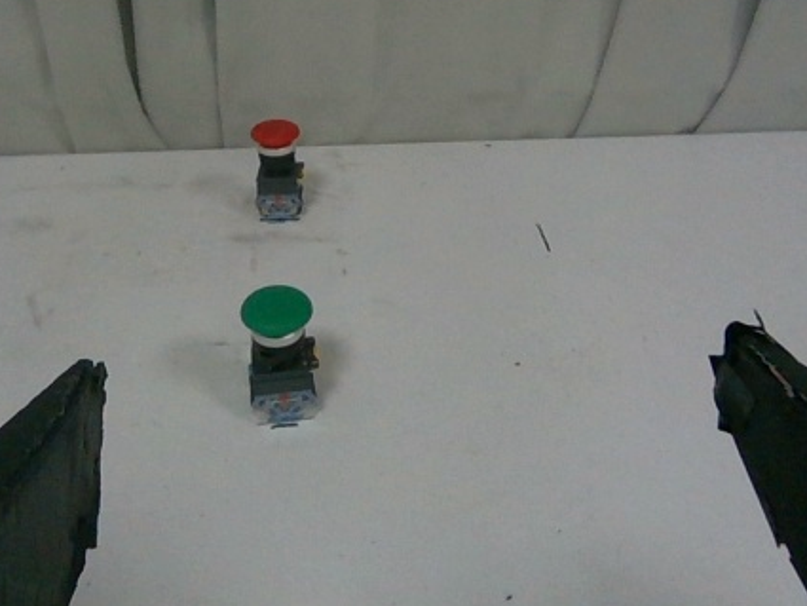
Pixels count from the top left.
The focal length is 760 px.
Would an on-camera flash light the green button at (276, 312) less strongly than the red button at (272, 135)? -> No.
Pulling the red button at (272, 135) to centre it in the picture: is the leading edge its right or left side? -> Right.
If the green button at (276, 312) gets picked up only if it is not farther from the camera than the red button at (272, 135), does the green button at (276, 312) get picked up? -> Yes.
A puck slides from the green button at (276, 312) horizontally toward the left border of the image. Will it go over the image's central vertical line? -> No.
